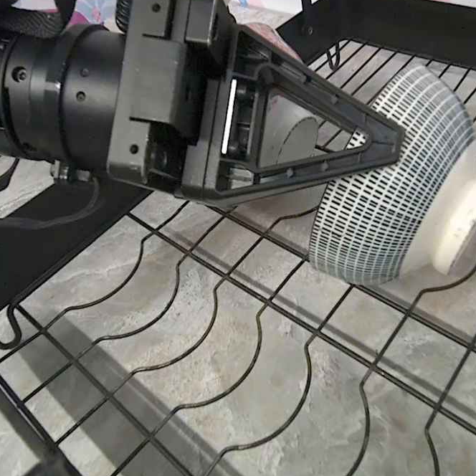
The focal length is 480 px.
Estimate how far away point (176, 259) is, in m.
0.347
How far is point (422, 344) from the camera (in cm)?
27.8
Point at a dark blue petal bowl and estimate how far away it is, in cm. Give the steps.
Pixel: (401, 186)
Edges: (361, 284), (458, 100)
Size in pixels = √((458 - 361)² + (284 - 100)²) = 208 px
Actual size ≈ 9.4 cm
Depth = focal length · actual size / size in pixels = 480 · 9.4 / 208 = 21.7 cm
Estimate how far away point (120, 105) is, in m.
0.166
